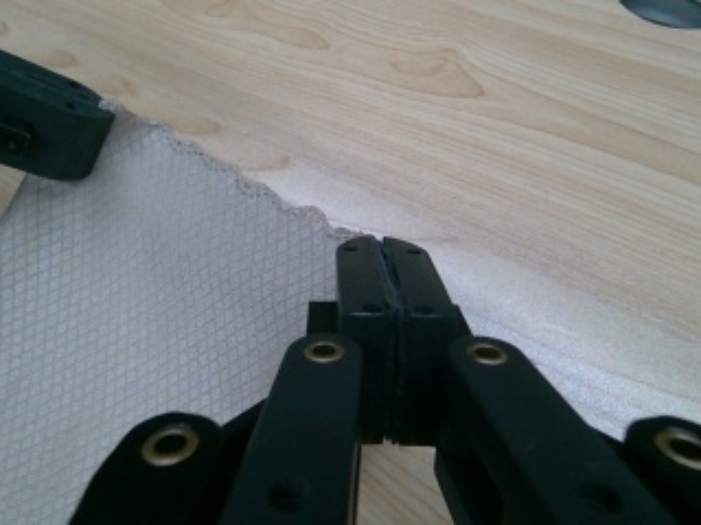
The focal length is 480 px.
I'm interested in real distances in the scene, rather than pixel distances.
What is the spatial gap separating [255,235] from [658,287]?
0.117m

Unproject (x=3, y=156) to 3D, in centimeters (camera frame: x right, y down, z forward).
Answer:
(-9.2, -2.8, 12.3)

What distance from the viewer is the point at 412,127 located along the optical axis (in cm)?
17.4

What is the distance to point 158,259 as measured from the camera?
12.9 centimetres

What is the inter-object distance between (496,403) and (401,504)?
0.071 m

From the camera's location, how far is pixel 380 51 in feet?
0.635

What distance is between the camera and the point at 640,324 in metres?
0.135

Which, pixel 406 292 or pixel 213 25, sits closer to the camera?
pixel 406 292

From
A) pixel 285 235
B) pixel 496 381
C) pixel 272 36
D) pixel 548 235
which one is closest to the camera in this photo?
pixel 496 381

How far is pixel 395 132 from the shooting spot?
0.174m

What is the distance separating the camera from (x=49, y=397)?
11.3 centimetres

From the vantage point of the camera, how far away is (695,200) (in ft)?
0.499

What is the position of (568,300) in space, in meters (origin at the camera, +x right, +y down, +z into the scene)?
(0.063, 0.011, 0.140)

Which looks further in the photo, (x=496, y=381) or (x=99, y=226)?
(x=99, y=226)

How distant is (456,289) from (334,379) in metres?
0.086

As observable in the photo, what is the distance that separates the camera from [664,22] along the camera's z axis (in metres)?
0.190

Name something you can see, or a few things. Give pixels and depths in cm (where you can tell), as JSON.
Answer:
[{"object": "cloth", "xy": [125, 318], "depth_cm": 12.5}, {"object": "grommet", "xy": [682, 12]}]

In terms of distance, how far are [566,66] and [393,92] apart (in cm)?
6.7
